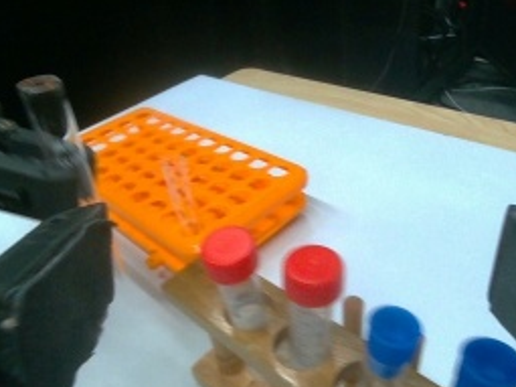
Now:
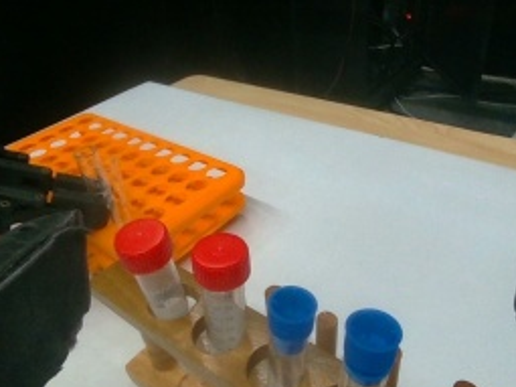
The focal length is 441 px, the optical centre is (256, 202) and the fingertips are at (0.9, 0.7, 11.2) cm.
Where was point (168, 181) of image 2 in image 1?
[229, 179]
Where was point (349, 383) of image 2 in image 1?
out of view
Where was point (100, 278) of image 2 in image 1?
[173, 282]
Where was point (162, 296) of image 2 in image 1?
[242, 306]
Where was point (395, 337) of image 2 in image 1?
out of view
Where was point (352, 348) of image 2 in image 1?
[466, 379]
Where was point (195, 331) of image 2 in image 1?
[275, 343]
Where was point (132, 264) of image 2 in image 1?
[218, 274]
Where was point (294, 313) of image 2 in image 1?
[397, 337]
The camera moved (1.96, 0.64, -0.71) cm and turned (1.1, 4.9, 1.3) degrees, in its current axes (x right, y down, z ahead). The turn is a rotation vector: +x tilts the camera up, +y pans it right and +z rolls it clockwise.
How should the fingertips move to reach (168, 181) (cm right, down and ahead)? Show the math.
In image 1: (229, 179)
Lens distortion: small
With the camera's turn undone = (229, 179) rotated by (-1.1, -4.9, -1.3) degrees = (190, 188)
Parallax in x = 190 - 168 = 22 px
Pixels from centre = 190 - 256 = -66 px
Depth = (focal length × move right - pixels from centre × move ahead) / parallax = (441 × 1.96 - (-66) × (-0.71)) / 22 = (864.36 - 46.86) / 22 = 817.5 / 22 = 37.2 cm
Right of the camera = (x - centre x) × depth / focal length = (168 - 256) × 37.2 / 441 = -7.4 cm
Down from the camera = (y - centre y) × depth / focal length = (181 - 202) × 37.2 / 441 = -1.8 cm
From the fingertips = (right, down, depth) - fingertips = (-7.4, -1.8, 37.2) - (0.9, 0.7, 11.2) = (-8.3, -2.5, 26.0) cm
Would the fingertips close on that exact spot? no
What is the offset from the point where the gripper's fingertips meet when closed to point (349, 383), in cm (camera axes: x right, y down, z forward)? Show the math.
In image 1: out of view, so can't triangulate
Estimated depth ≈ 13.8 cm
Right of the camera = (x - centre x) × depth / focal length = (349 - 256) × 13.8 / 441 = 2.9 cm
Down from the camera = (y - centre y) × depth / focal length = (383 - 202) × 13.8 / 441 = 5.7 cm
From the fingertips = (right, down, depth) - fingertips = (2.9, 5.7, 13.8) - (0.9, 0.7, 11.2) = (2.0, 5.0, 2.6) cm
Would the fingertips close on that exact spot? no
